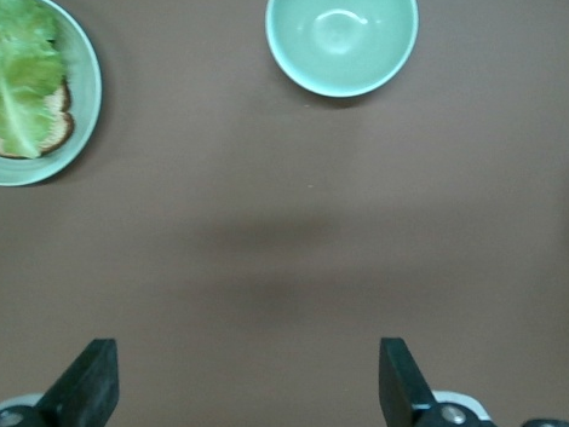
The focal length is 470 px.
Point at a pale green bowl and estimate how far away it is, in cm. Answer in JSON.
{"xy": [342, 21], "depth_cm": 45.5}
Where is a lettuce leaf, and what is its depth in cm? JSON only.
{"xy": [5, 86], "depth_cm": 45.6}
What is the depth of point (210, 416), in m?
0.504
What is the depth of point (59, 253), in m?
0.503
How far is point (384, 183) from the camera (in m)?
0.478
